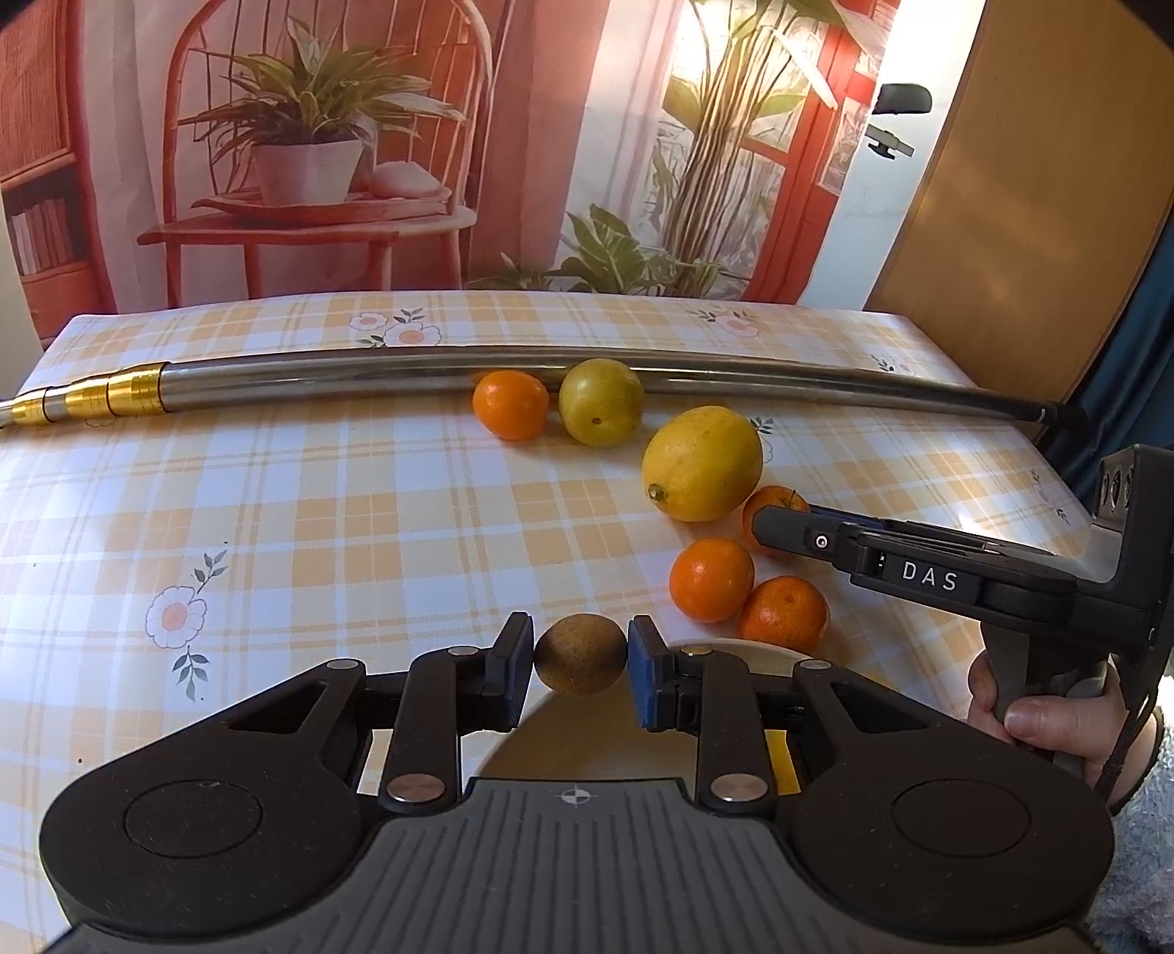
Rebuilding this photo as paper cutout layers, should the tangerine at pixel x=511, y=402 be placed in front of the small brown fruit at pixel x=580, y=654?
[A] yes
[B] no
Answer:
[B] no
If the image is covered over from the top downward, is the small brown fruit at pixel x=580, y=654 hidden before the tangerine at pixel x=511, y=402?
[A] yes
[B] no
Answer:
[B] no
